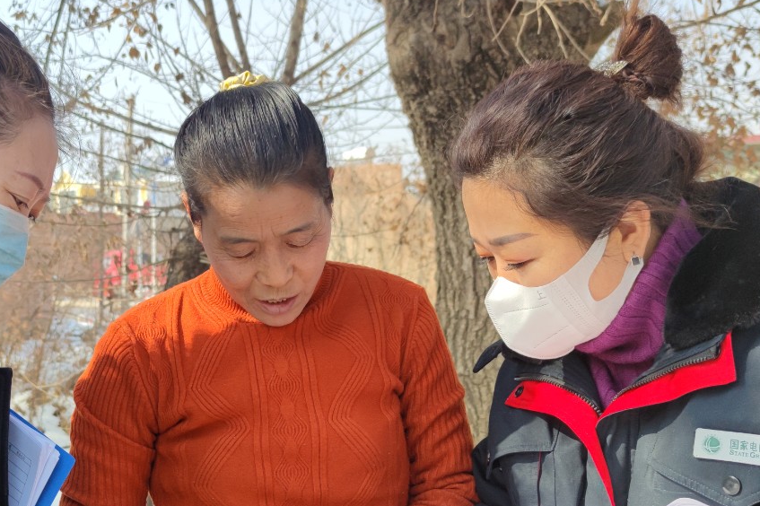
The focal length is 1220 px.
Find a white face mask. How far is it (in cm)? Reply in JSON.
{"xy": [556, 309], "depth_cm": 104.2}
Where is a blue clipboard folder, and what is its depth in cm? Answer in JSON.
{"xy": [31, 483], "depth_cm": 99.8}
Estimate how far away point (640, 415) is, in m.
1.000
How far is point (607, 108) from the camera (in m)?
1.021
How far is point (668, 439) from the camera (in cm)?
96.6
